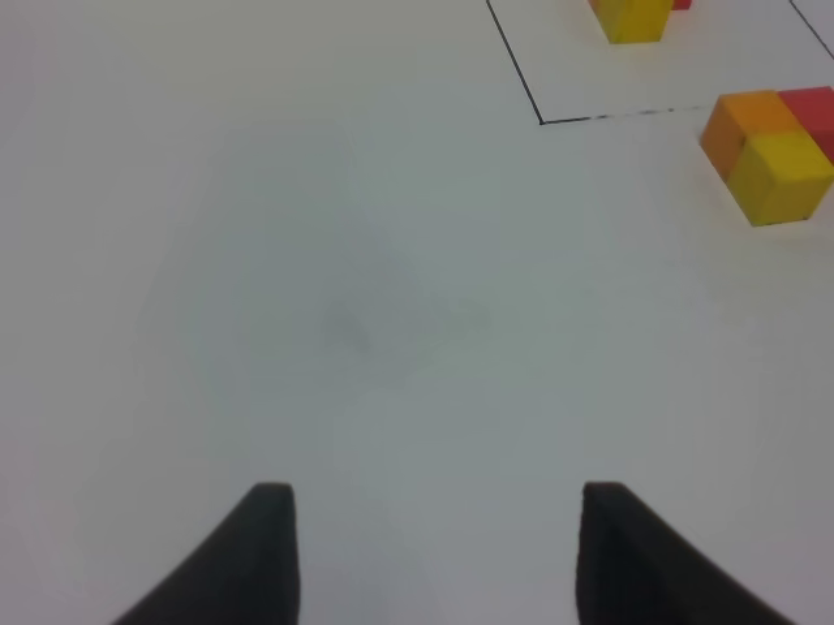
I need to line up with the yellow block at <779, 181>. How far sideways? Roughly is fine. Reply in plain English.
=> Estimate: 209 millimeters to the right.
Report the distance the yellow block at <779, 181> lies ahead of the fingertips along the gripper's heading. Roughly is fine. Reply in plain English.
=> Approximately 362 millimeters.
